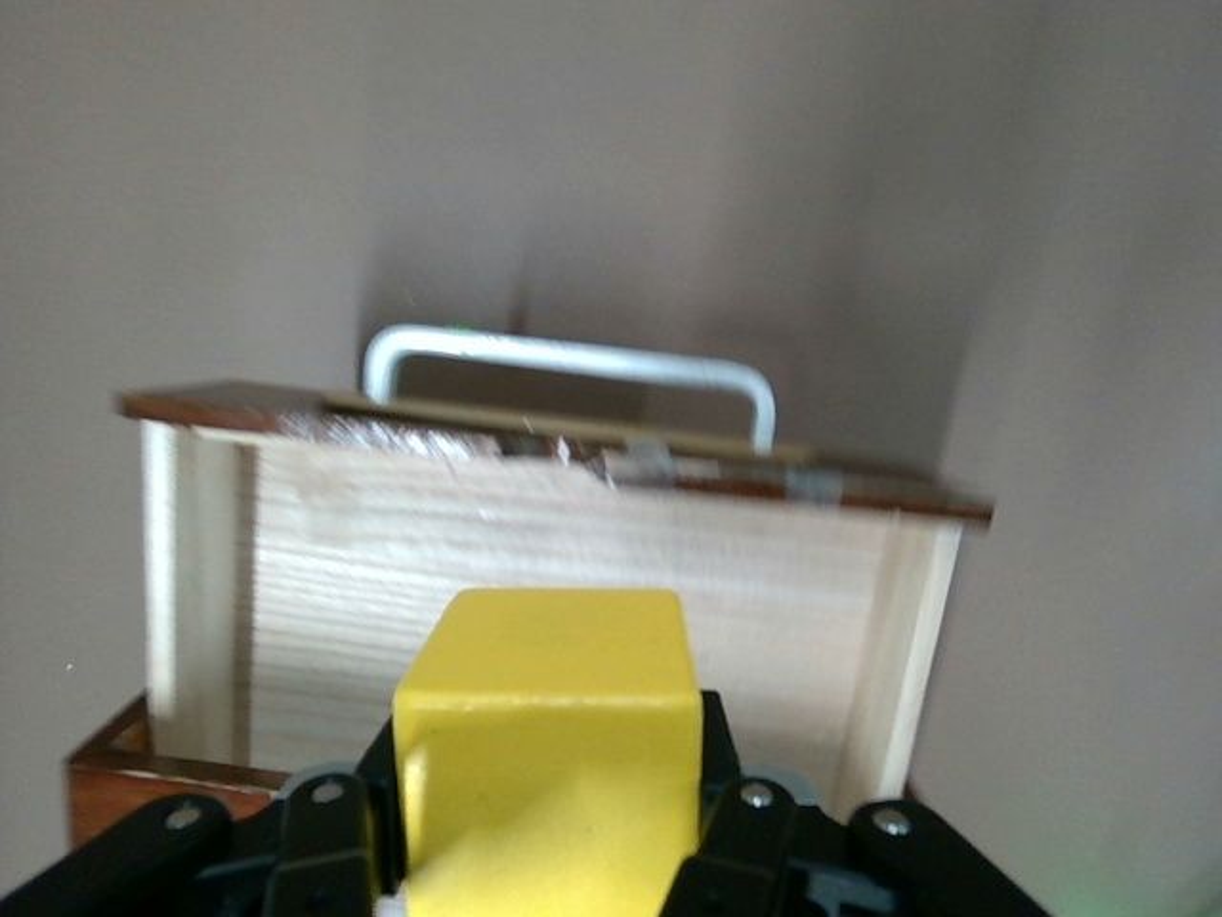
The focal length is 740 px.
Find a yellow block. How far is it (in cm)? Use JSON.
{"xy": [545, 747], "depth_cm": 11.2}
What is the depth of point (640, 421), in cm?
44.7
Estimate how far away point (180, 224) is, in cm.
42.9
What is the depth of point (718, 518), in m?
0.338
